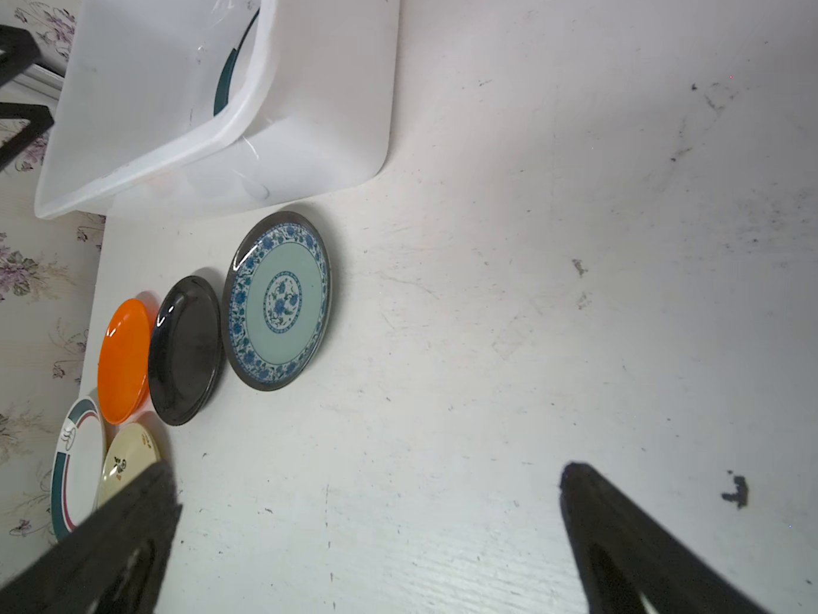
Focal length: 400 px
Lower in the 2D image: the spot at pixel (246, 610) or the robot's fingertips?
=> the spot at pixel (246, 610)
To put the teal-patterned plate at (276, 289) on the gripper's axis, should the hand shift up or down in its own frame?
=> down
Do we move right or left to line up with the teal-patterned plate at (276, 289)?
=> left
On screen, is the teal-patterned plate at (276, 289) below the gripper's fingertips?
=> no
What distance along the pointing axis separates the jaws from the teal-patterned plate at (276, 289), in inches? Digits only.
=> 10.5
